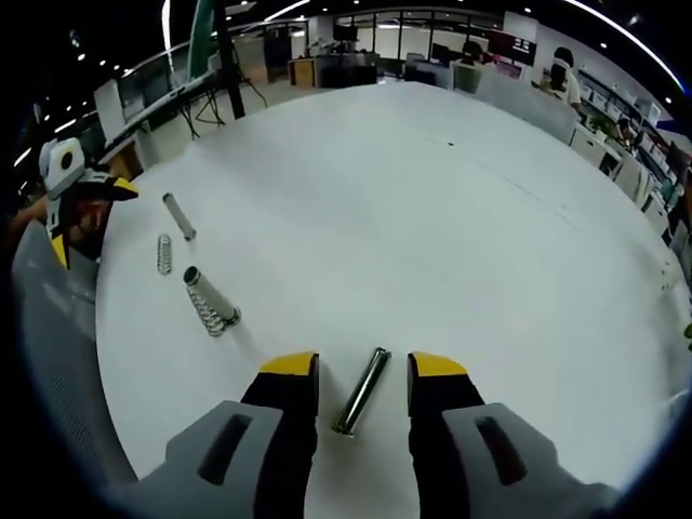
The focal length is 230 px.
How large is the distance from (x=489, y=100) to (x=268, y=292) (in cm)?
111.7

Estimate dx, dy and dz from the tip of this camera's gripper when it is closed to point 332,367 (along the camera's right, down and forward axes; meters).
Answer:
(-0.018, 0.008, 0.006)

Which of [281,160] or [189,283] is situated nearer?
[189,283]

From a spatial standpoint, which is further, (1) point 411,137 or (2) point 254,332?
(1) point 411,137

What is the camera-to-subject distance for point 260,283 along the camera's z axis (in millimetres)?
170

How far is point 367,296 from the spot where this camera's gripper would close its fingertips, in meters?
0.050

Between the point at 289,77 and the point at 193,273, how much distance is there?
5.646 m

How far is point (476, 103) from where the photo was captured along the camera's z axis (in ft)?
2.059

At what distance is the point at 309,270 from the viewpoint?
0.582ft

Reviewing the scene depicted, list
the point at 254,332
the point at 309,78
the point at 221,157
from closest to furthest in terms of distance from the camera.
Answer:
the point at 254,332 → the point at 221,157 → the point at 309,78

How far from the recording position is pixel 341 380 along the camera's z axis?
12.6 cm

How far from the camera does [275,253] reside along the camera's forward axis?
0.189 metres

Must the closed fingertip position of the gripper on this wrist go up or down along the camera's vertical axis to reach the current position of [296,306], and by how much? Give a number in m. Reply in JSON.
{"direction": "up", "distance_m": 0.025}

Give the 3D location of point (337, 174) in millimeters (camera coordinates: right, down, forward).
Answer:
(-21, -97, 264)

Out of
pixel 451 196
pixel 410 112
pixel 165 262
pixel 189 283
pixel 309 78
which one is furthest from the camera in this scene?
pixel 309 78

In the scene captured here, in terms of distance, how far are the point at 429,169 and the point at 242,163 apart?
272 mm

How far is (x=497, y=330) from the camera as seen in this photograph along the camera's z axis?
14.1 centimetres

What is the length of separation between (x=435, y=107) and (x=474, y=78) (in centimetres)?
166.0

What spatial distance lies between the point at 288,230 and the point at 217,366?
133 mm

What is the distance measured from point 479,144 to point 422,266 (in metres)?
0.330

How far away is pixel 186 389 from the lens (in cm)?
11.1

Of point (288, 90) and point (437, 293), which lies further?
point (288, 90)

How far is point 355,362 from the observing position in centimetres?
13.3

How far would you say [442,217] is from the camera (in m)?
0.215

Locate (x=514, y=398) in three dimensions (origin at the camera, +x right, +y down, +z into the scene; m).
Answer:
(0.110, 0.099, 0.106)

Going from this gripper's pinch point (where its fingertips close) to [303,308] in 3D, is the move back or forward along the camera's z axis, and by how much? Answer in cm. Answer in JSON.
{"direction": "forward", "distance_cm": 3.2}

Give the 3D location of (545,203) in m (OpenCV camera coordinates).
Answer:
(0.278, -0.075, 0.242)
